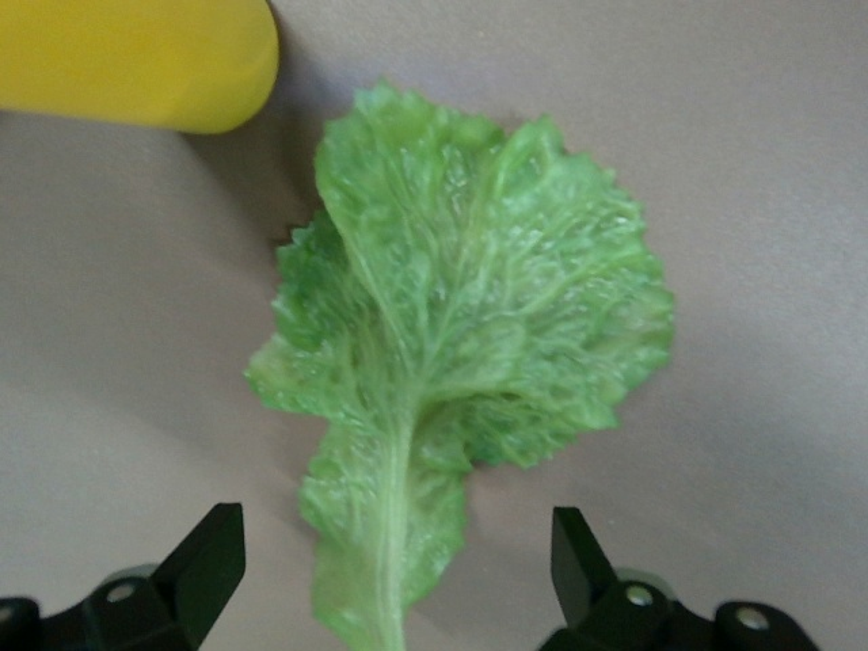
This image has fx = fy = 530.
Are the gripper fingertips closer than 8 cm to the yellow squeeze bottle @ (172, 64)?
no
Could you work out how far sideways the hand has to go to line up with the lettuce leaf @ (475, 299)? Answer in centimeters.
My estimate is 2.1 cm to the right.
